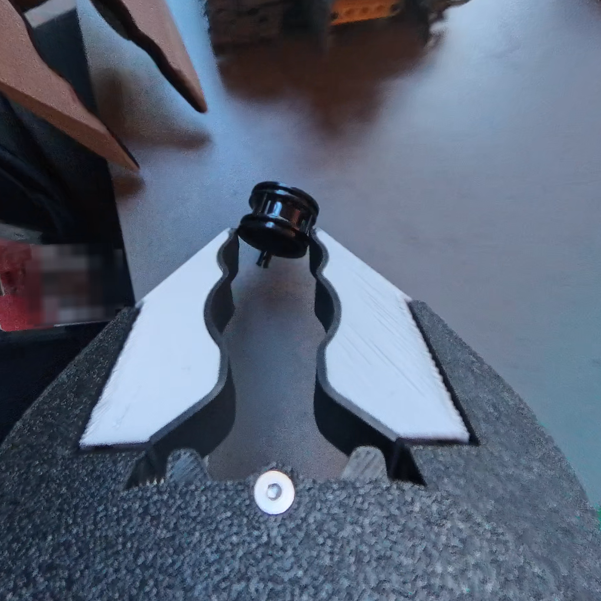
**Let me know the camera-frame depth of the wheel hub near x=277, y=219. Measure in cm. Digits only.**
12.9

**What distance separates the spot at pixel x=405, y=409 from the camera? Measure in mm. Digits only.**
72

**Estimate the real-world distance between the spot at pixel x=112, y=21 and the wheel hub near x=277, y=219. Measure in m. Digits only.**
0.146

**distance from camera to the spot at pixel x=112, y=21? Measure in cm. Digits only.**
16.0

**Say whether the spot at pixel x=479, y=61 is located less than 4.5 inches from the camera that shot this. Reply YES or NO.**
NO

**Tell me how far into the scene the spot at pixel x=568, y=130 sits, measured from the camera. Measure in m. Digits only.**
0.205

